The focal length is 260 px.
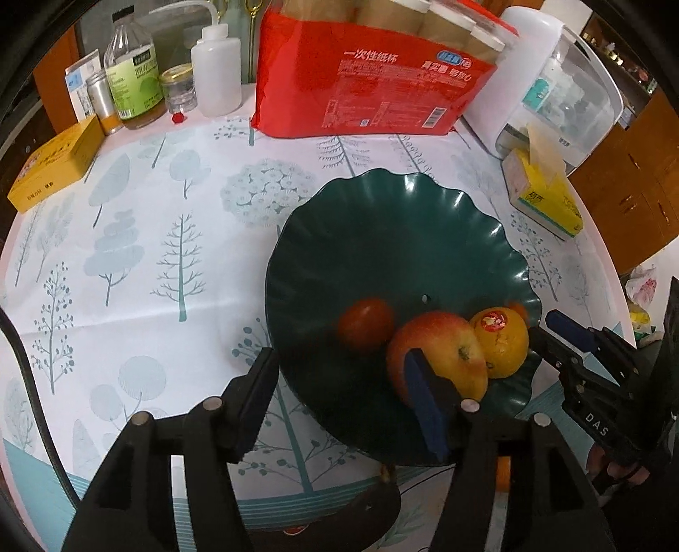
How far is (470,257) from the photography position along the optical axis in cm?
22.5

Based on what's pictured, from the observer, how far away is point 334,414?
0.459 ft

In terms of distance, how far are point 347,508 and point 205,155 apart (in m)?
0.333

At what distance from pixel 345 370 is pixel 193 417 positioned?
0.362 ft

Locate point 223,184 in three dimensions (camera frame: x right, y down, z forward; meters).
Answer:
(-0.108, -0.097, 0.214)

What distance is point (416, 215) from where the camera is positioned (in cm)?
22.5

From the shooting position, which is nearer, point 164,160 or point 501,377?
point 501,377

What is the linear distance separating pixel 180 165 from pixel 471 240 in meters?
0.307

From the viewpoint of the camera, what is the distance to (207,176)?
21.5cm

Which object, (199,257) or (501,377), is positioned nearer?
(501,377)

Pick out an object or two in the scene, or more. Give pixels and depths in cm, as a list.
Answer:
- yellow citrus [502,344]: 14.7 cm
- tree-print cloth [140,237]: 17.9 cm
- red tomato [366,325]: 15.4 cm
- green plate [394,221]: 21.9 cm
- apple [441,352]: 12.3 cm

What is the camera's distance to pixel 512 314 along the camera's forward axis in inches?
6.14

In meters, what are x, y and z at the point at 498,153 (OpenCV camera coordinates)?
(0.256, -0.215, 0.318)

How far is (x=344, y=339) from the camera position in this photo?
0.159m

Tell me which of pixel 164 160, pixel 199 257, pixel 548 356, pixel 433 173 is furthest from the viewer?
pixel 433 173

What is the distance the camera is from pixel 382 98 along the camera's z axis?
22.0 cm

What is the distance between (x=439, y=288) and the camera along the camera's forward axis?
0.204 m

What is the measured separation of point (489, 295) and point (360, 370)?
0.460ft
